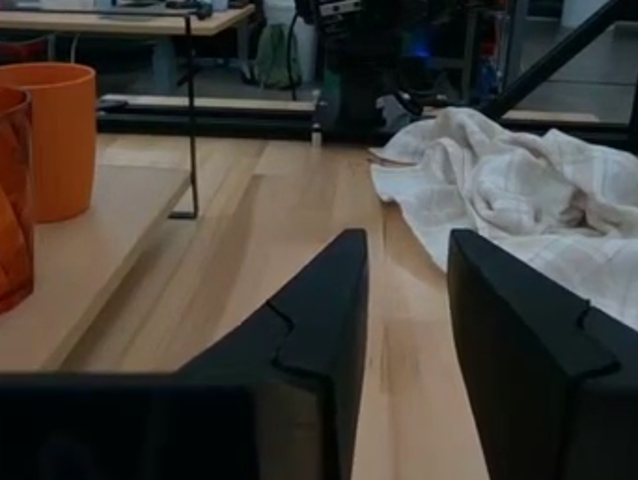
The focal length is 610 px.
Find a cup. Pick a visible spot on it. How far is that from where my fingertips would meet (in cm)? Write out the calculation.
Where the fingertips would meet: at (420, 265), depth ≈ 11.0 cm
Cup: at (55, 178), depth ≈ 41.6 cm
Ahead = object depth - fingertip depth = 41.6 - 11.0 = 30.6 cm
Right of the fingertips ≈ -22.4 cm
Down from the fingertips ≈ -0.6 cm
Distance = sqrt(ahead^2 + right^2 + down^2) = sqrt(30.6^2 + (-22.4)^2 + (-0.6)^2) = 37.9 cm
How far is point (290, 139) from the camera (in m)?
0.773
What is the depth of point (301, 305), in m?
0.073
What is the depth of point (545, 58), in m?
0.746
